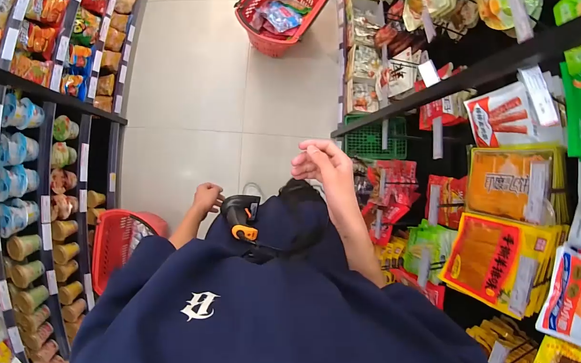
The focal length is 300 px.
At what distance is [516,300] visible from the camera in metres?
0.360

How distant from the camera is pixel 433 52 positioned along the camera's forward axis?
114.9 cm

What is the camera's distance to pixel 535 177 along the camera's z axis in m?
0.356

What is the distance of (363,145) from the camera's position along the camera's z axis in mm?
1463

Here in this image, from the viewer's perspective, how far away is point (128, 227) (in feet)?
4.374

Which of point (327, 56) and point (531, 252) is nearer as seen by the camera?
point (531, 252)

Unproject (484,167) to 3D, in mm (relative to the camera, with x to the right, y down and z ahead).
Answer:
(464, -25, 590)

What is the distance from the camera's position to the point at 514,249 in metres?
0.454

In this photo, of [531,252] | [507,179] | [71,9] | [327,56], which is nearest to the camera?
[531,252]

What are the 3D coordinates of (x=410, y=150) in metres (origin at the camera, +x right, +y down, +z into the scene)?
(0.615, -0.148, 1.406)

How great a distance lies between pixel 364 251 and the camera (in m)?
0.421

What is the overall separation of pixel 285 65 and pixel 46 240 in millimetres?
1408

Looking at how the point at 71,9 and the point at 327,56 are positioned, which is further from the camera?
the point at 327,56

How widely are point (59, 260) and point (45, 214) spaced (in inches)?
9.45

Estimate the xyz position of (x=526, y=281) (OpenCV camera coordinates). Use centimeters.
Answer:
(39.1, 17.0, 34.6)

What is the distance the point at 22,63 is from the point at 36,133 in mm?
249

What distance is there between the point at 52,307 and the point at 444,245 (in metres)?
1.351

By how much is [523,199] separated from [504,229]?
0.075 m

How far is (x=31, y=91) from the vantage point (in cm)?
68.1

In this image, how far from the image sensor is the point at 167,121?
1.631 metres

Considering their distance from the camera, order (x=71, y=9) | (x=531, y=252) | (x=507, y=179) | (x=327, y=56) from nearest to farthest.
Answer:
(x=531, y=252) < (x=507, y=179) < (x=71, y=9) < (x=327, y=56)

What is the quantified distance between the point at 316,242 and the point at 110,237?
1.106 meters
